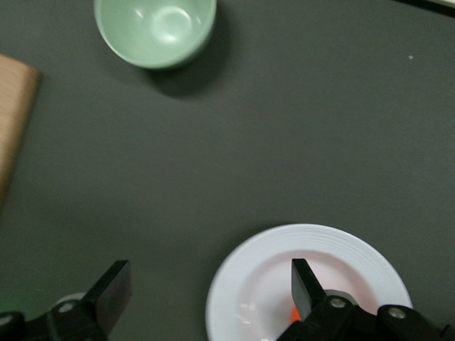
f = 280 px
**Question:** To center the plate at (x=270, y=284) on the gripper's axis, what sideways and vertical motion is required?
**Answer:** 6.0 cm to the right / 8.8 cm down

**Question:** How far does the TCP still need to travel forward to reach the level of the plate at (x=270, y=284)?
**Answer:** 16.3 cm

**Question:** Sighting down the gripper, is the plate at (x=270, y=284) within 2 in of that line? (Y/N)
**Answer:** N

